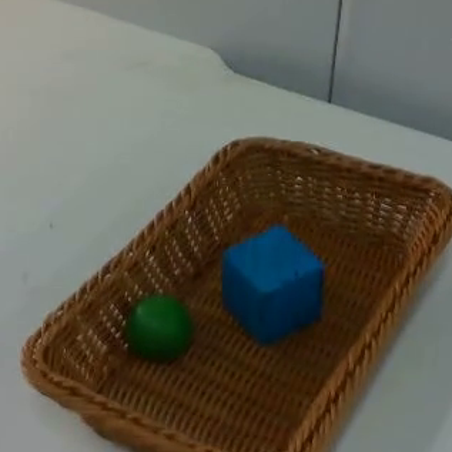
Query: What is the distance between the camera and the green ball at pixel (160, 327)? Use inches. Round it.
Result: approximately 22 inches
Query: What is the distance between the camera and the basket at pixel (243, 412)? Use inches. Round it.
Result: approximately 22 inches
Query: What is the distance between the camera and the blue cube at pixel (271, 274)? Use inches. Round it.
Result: approximately 22 inches
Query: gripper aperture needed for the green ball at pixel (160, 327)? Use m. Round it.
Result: approximately 0.04 metres
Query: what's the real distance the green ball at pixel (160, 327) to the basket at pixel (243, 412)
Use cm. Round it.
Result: approximately 8 centimetres
